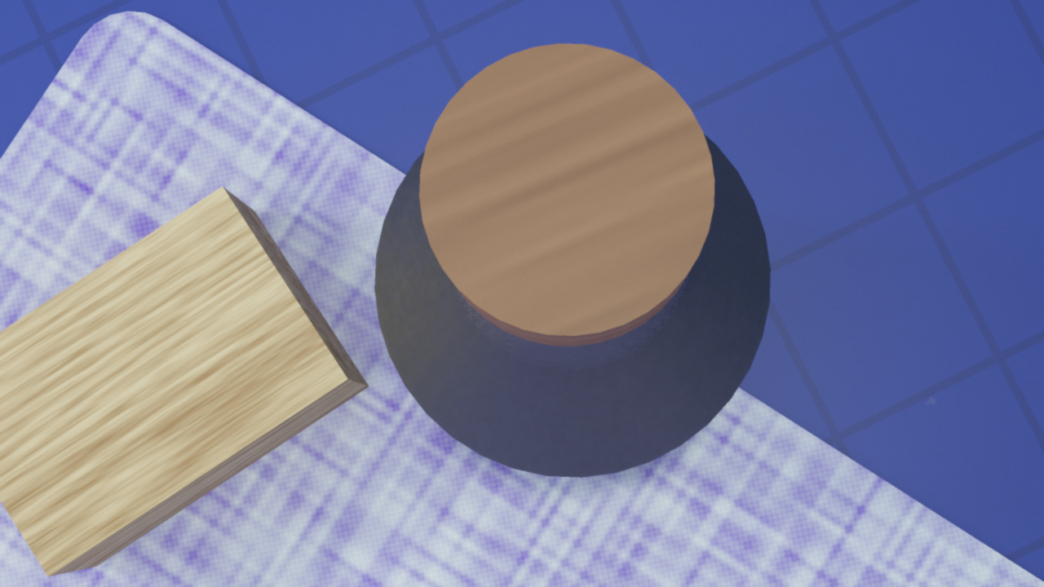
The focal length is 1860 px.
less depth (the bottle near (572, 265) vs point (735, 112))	The bottle near (572, 265).
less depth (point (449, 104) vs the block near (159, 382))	Point (449, 104).
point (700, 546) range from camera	16.3 inches.
